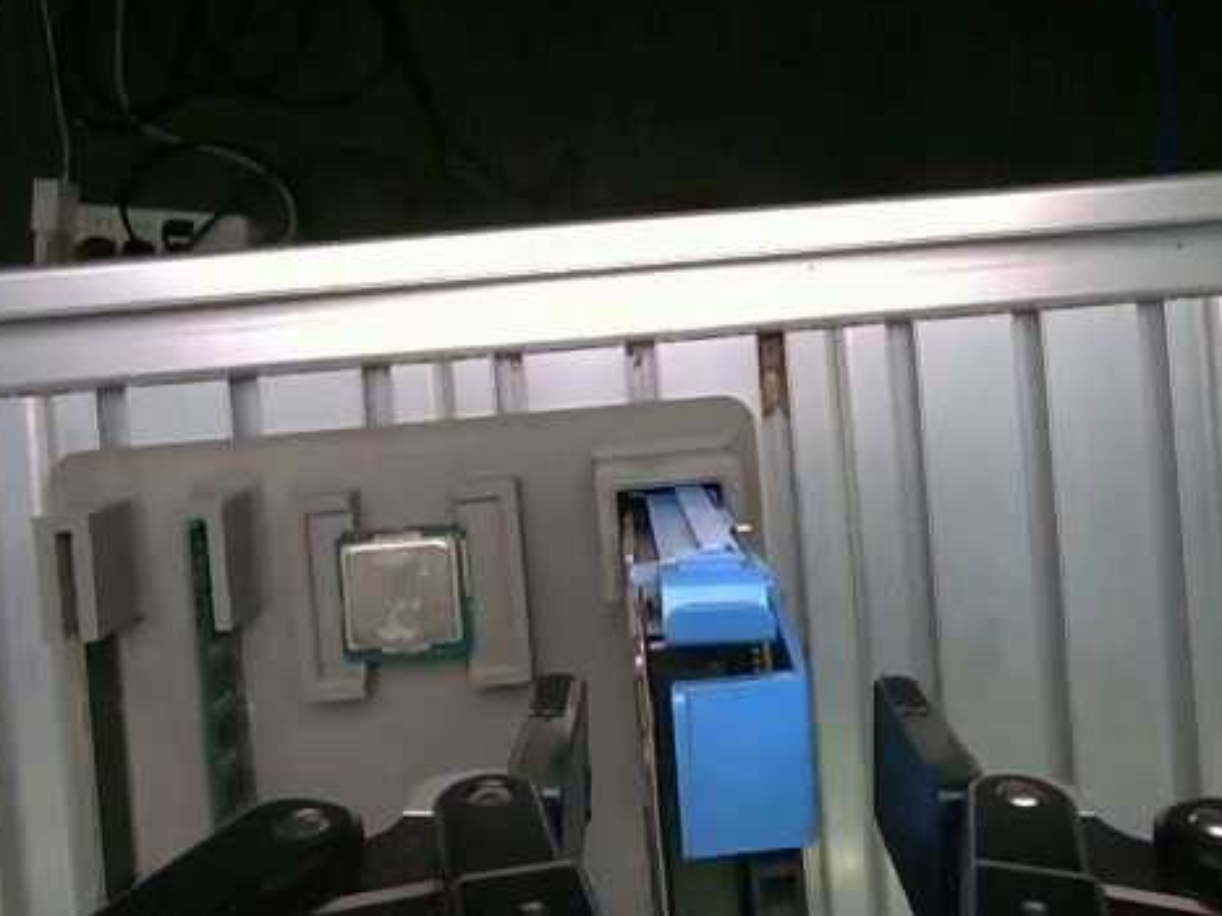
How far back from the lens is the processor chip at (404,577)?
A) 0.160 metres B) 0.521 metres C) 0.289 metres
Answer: C)
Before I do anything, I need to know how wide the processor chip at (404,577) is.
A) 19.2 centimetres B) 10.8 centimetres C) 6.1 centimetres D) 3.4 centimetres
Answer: D)
